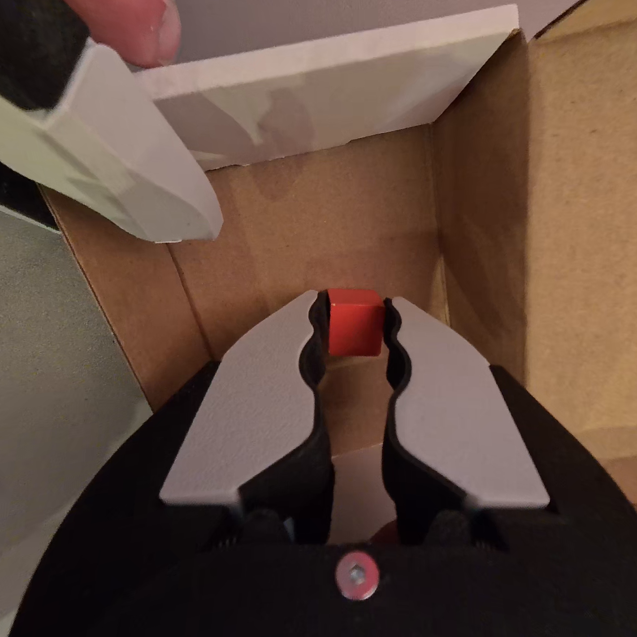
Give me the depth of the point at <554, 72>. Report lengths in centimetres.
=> approx. 7.7 centimetres
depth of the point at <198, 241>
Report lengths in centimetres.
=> approx. 13.6 centimetres
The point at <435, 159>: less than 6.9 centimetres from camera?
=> no
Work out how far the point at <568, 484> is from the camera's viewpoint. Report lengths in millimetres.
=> approx. 60 millimetres
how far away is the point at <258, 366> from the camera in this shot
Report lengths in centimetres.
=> approx. 9.3 centimetres
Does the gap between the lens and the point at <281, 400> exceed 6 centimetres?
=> yes
